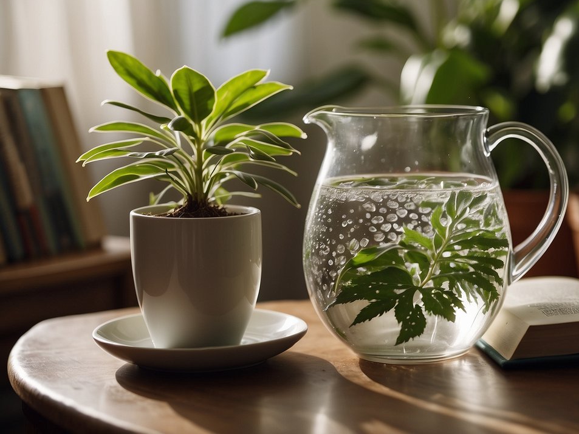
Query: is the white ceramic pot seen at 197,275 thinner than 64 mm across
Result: Nope
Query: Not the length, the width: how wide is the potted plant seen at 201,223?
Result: Just about 149 mm.
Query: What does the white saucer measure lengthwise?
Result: 150 mm or so.
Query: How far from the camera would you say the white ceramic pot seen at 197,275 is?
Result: Maybe 844 mm.
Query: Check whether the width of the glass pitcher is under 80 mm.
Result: Nope
